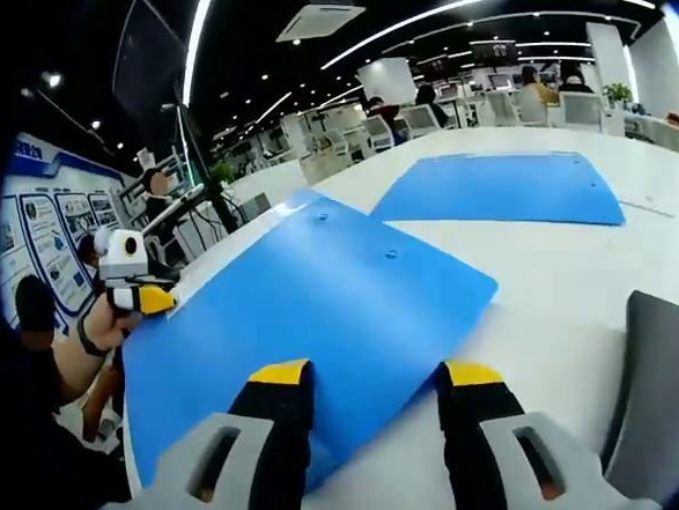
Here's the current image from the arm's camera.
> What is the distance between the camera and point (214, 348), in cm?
About 15.4 cm from the camera.
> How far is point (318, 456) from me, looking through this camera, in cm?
Maybe 8.5 cm.
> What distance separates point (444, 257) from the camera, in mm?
Looks like 161 mm.
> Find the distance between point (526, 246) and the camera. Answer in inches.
I'd estimate 6.6 in.
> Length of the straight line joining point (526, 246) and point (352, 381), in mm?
Straight line: 182 mm.
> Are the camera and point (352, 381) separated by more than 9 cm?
Yes
